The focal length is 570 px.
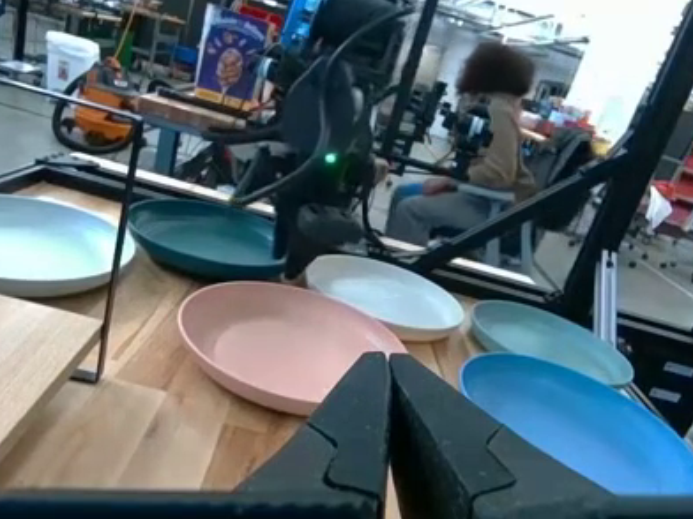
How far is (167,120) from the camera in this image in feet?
6.037

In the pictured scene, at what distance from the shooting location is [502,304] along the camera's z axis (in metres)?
0.752

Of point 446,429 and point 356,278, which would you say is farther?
point 356,278

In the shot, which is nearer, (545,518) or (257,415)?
(545,518)

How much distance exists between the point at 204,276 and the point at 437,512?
56.6cm

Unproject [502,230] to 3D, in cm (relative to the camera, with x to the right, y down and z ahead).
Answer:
(21.6, -4.0, 79.6)

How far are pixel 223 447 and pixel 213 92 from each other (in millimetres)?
1917

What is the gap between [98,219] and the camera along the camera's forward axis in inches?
24.46

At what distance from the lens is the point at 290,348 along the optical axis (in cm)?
51.6

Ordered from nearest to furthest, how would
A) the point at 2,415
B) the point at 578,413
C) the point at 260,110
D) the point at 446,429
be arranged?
the point at 446,429 < the point at 2,415 < the point at 578,413 < the point at 260,110

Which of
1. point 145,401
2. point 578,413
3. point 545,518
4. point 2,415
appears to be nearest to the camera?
point 545,518

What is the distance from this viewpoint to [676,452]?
46.1 centimetres

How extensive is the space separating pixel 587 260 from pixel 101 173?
701 millimetres

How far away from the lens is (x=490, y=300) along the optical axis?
2.457 ft

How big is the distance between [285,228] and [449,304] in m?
0.233

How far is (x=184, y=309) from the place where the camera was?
0.474 metres

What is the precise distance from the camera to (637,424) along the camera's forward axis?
1.629 ft

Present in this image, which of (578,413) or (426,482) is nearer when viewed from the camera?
(426,482)

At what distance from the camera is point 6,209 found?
0.585m

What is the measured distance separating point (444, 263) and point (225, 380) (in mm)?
466

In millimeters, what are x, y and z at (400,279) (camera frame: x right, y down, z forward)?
(70, 27, 745)

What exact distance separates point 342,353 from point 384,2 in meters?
0.333

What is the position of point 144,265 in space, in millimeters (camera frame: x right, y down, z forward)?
(-219, 7, 617)
